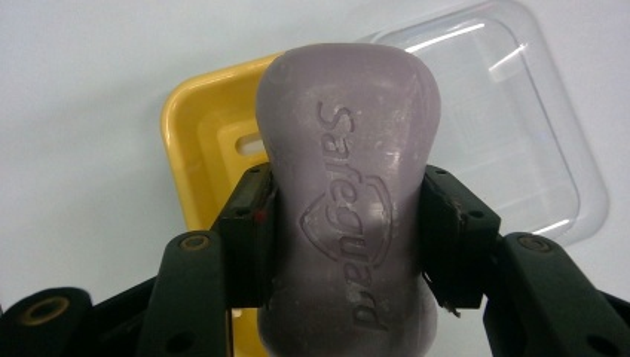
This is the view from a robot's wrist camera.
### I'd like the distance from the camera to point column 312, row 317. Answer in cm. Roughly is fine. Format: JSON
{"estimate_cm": 7}

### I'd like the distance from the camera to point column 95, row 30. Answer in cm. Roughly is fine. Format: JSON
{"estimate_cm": 17}

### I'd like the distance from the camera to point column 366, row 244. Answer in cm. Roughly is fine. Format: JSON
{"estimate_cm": 7}

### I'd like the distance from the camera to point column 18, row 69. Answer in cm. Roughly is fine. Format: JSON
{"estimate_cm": 17}

